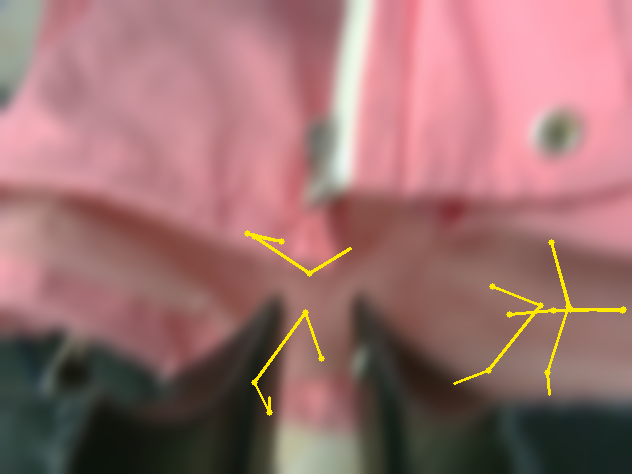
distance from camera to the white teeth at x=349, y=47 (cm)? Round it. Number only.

12

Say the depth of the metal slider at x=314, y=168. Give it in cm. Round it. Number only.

12

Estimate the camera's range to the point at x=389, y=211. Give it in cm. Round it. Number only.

18

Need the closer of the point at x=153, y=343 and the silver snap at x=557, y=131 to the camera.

silver snap at x=557, y=131

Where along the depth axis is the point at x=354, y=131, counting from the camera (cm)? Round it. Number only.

11

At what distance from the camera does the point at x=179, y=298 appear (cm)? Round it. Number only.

16

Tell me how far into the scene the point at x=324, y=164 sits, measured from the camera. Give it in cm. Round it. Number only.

12

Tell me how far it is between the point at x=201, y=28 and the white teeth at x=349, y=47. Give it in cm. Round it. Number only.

12

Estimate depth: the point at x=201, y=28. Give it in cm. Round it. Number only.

21

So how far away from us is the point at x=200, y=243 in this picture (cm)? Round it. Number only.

17

